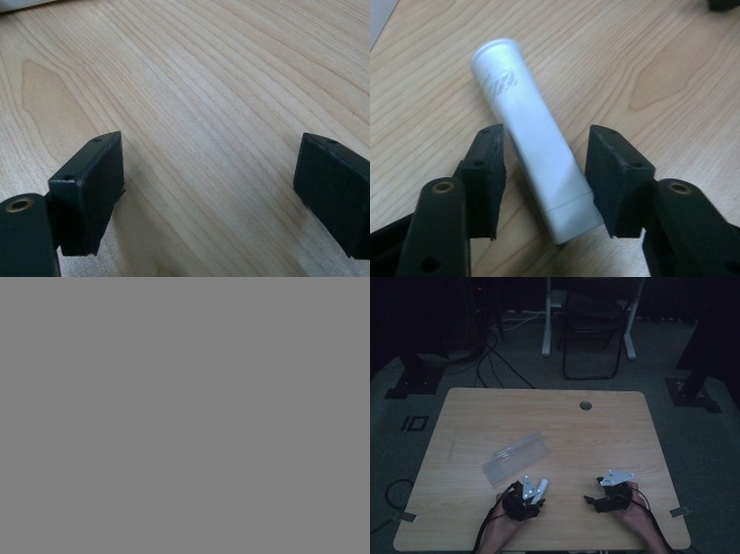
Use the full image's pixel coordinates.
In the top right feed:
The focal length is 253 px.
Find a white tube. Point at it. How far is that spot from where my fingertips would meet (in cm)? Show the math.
Where the fingertips would meet: at (544, 154), depth ≈ 11.4 cm
White tube: at (532, 138), depth ≈ 9.0 cm
Ahead = object depth − fingertip depth = 9.0 − 11.4 = -2.4 cm
Right of the fingertips ≈ -0.6 cm
Down from the fingertips ≈ -0.7 cm
Total distance = √(ahead² + right² + down²) = √((-2.4)² + (-0.6)² + (-0.7)²) = 2.6 cm
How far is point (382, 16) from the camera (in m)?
0.158
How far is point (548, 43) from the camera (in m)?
0.147
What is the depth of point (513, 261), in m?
0.100
